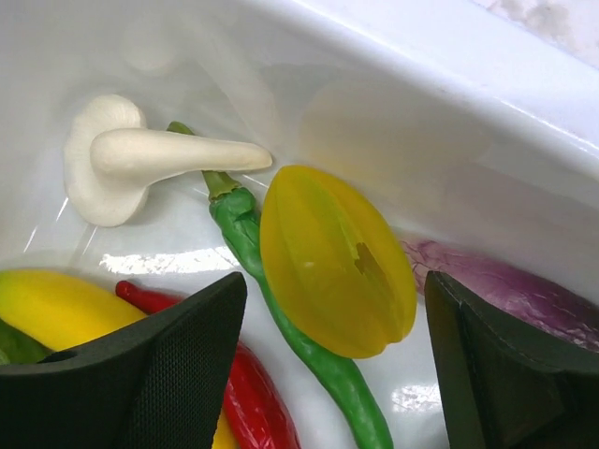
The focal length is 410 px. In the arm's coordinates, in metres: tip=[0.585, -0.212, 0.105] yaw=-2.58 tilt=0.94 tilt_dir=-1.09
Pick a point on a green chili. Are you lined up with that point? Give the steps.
Green chili: pixel (233, 203)
Spot straight below the gripper: (331, 276)
Offset right in the image ≈ -0.047 m
Offset up in the image ≈ 0.036 m
Image right, in the arm's axes = (cos(yaw), sin(yaw)) = (cos(-2.58), sin(-2.58)) = (-0.846, -0.533)
Image up, in the arm's axes = (-sin(yaw), cos(yaw)) = (0.533, -0.846)
Move = offset right × image right + offset up × image up = -0.047 × (-0.846, -0.533) + 0.036 × (0.533, -0.846) = (0.059, -0.005) m
Goal = tip + move = (0.585, -0.212) + (0.059, -0.005) = (0.644, -0.217) m
Length of the move = √(0.059² + (-0.005)²) = 0.059 m
Lined up (within 0.02 m)? 0.059 ≥ 0.02, so no
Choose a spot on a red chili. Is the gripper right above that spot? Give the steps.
Red chili: pixel (258, 416)
Spot straight below the gripper: (331, 276)
Offset right in the image ≈ -0.034 m
Offset up in the image ≈ -0.069 m
Image right, in the arm's axes = (cos(yaw), sin(yaw)) = (cos(-2.58), sin(-2.58)) = (-0.846, -0.533)
Image up, in the arm's axes = (-sin(yaw), cos(yaw)) = (0.533, -0.846)
Move = offset right × image right + offset up × image up = -0.034 × (-0.846, -0.533) + (-0.069) × (0.533, -0.846) = (-0.008, 0.076) m
Goal = tip + move = (0.585, -0.212) + (-0.008, 0.076) = (0.577, -0.136) m
Length of the move = √((-0.008)² + 0.076²) = 0.076 m
Lined up (within 0.02 m)? 0.076 ≥ 0.02, so no
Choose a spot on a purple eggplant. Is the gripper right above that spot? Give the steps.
Purple eggplant: pixel (525, 295)
Spot straight below the gripper: (331, 276)
Offset right in the image ≈ 0.098 m
Offset up in the image ≈ -0.012 m
Image right, in the arm's axes = (cos(yaw), sin(yaw)) = (cos(-2.58), sin(-2.58)) = (-0.846, -0.533)
Image up, in the arm's axes = (-sin(yaw), cos(yaw)) = (0.533, -0.846)
Move = offset right × image right + offset up × image up = 0.098 × (-0.846, -0.533) + (-0.012) × (0.533, -0.846) = (-0.089, -0.042) m
Goal = tip + move = (0.585, -0.212) + (-0.089, -0.042) = (0.496, -0.254) m
Length of the move = √((-0.089)² + (-0.042)²) = 0.098 m
Lined up (within 0.02 m)? 0.098 ≥ 0.02, so no
